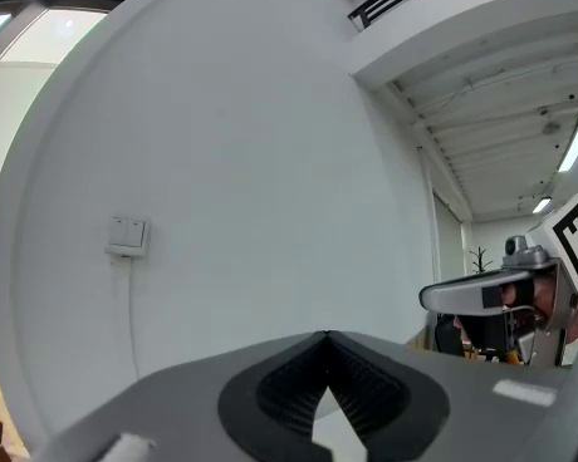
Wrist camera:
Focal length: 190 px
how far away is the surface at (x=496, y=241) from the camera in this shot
The surface at (x=496, y=241) sits about 268.0 centimetres away.
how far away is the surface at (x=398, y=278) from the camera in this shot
The surface at (x=398, y=278) sits about 91.9 centimetres away.
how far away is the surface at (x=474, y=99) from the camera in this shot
The surface at (x=474, y=99) sits about 101.5 centimetres away.
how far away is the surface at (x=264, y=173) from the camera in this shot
The surface at (x=264, y=173) sits about 57.1 centimetres away.
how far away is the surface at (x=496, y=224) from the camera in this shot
The surface at (x=496, y=224) sits about 280.0 centimetres away.
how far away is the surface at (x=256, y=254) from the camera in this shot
The surface at (x=256, y=254) sits about 51.8 centimetres away.
